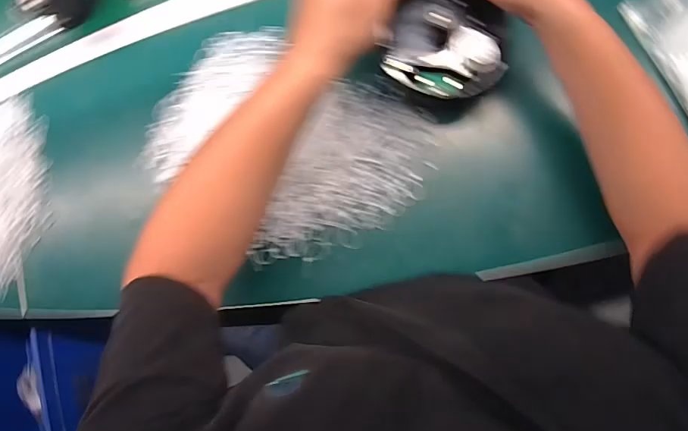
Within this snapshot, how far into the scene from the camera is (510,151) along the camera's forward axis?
44.3 cm

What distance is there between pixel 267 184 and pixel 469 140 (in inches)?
8.29

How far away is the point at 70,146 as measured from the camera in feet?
1.792

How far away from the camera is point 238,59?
49.0 cm

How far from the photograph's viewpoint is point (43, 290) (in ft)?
1.801

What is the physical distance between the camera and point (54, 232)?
21.35 inches

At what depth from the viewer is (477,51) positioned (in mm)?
357

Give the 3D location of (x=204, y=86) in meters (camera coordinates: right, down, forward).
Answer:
(-0.154, -0.145, 0.490)

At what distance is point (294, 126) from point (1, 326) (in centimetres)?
93.9

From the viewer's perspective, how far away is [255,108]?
34.5 centimetres

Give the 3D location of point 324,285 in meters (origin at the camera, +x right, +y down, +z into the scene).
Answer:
(-0.019, 0.071, 0.474)

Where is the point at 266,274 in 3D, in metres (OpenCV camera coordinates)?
(-0.080, 0.062, 0.483)

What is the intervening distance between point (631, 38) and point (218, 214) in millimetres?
462

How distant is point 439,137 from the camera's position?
1.485 ft

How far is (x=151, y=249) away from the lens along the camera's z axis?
1.136ft
